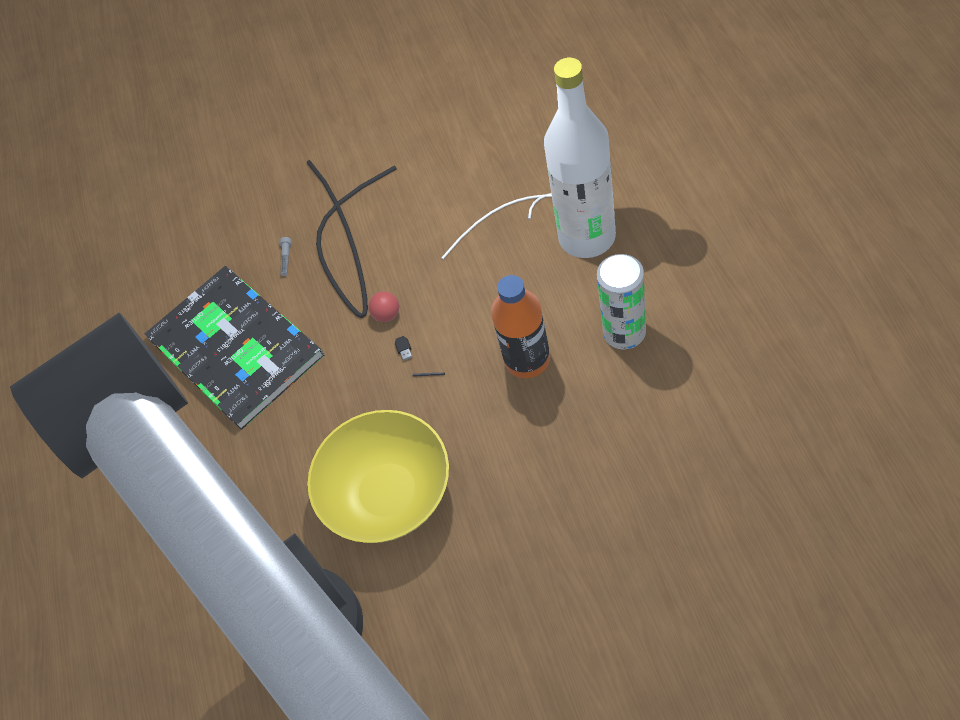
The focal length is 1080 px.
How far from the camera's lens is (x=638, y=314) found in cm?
126.6

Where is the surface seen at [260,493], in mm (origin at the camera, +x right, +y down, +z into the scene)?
(-266, 162, 1303)

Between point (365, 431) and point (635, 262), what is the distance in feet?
1.235

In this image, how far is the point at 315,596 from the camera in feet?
2.485

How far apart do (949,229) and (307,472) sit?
0.849 meters

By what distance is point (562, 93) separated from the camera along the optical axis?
1.183m

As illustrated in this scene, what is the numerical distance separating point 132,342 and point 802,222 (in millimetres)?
887

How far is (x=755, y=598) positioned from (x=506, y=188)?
0.647 metres

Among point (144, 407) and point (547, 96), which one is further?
point (547, 96)

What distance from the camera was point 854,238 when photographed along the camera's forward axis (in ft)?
4.448

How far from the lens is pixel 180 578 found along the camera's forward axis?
1.263 meters

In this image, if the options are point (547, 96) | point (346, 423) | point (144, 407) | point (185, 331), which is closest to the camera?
point (144, 407)

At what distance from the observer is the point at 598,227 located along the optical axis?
1.354 m

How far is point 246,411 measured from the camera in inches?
52.99

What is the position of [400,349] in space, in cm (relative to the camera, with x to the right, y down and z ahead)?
(-10.1, -1.3, 136.7)

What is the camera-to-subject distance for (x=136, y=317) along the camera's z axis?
1.468m

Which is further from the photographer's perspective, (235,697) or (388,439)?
(388,439)

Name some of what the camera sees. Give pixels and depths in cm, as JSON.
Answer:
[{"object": "bowl", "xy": [378, 476], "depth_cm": 128.6}, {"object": "bolt", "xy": [285, 254], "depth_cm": 146.8}]
